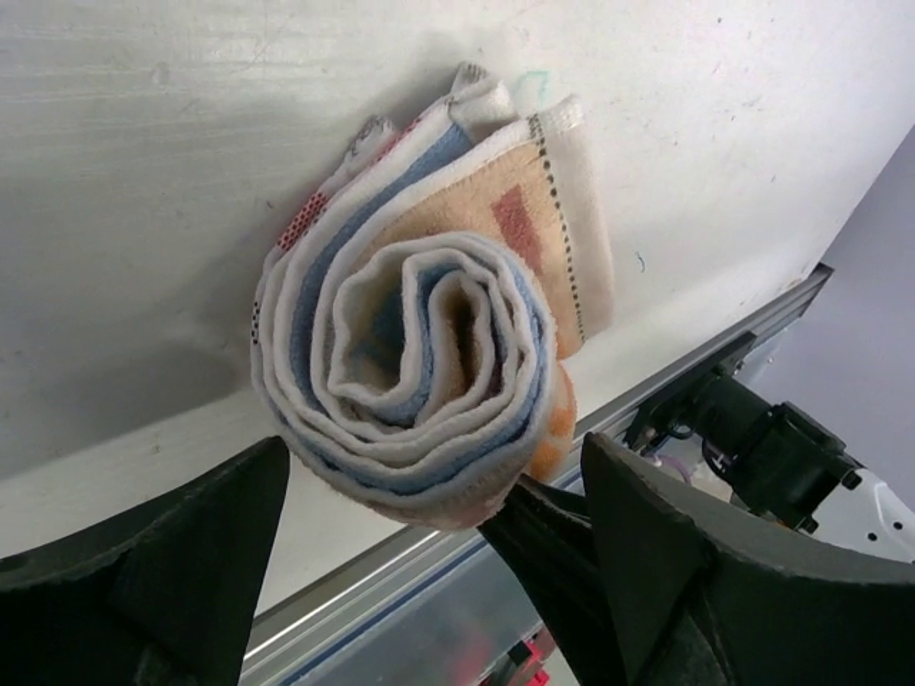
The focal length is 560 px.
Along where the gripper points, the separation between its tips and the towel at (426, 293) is 0.01 metres.
